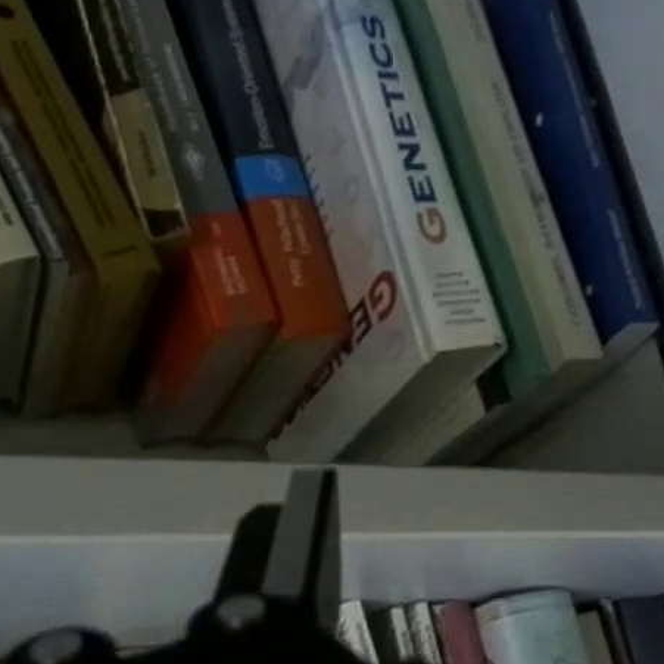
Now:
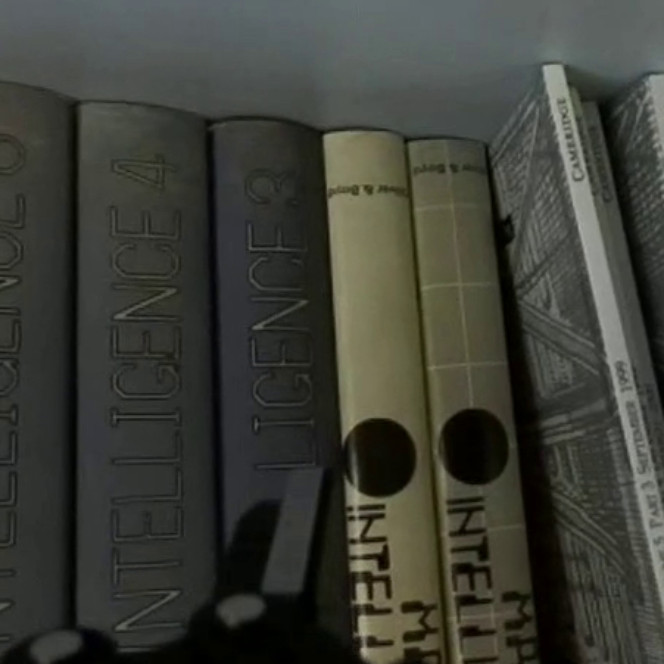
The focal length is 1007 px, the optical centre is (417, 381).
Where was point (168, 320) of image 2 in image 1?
out of view
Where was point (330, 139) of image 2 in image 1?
hidden
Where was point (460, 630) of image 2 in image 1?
out of view
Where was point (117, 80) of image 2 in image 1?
out of view
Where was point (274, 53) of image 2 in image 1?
[50, 624]
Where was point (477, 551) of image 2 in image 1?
out of view
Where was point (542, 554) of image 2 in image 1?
out of view
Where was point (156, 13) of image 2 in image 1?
out of view
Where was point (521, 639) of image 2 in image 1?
out of view
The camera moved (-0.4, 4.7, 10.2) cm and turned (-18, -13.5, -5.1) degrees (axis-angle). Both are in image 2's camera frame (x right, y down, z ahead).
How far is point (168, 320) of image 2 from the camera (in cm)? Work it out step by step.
In image 1: out of view, so can't triangulate
Estimated depth ≈ 28.6 cm
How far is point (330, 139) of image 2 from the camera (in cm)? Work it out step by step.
In image 1: hidden, so can't triangulate
Estimated depth ≈ 31.1 cm
